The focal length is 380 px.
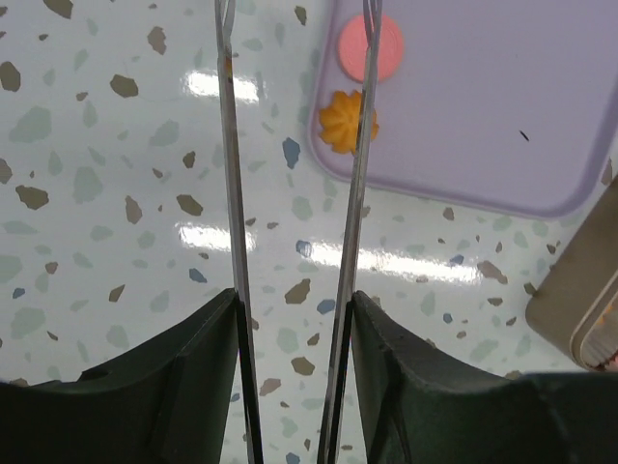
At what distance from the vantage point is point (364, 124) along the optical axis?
0.263 meters

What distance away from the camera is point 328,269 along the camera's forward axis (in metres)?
0.297

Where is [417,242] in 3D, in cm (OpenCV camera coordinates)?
(8.0, 0.6, 29.5)

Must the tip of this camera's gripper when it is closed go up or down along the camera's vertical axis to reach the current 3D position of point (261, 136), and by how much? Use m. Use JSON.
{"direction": "up", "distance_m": 0.095}

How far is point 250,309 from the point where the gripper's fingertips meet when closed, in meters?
0.163

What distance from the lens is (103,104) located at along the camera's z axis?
260mm

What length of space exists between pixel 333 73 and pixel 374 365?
0.220 m

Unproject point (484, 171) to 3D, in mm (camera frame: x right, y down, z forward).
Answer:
(127, -48, 281)

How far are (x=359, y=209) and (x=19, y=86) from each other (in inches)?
9.89

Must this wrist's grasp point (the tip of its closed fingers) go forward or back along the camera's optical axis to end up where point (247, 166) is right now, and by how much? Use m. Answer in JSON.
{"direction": "forward", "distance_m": 0.127}

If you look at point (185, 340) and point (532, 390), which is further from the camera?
point (185, 340)

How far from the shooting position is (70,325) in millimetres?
298

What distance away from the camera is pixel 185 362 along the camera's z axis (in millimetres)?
82

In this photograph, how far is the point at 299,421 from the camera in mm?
330

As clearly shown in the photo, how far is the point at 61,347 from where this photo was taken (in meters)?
0.302

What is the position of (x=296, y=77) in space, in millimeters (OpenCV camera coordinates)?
(-13, -110, 262)

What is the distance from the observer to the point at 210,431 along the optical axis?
101mm

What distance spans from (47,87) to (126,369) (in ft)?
0.872

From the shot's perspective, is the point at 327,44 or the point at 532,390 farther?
the point at 327,44

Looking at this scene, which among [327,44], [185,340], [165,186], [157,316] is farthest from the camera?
[157,316]

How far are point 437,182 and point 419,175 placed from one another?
0.050ft

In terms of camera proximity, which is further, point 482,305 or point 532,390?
point 482,305

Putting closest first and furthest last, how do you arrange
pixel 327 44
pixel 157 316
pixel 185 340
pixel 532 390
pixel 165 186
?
pixel 532 390
pixel 185 340
pixel 327 44
pixel 165 186
pixel 157 316

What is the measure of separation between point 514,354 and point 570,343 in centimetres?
6.6

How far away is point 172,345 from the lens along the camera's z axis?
3.53 inches

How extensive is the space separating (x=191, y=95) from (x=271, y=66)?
0.059 metres

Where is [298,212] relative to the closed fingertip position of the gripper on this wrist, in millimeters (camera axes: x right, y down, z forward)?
(-4, -42, 137)
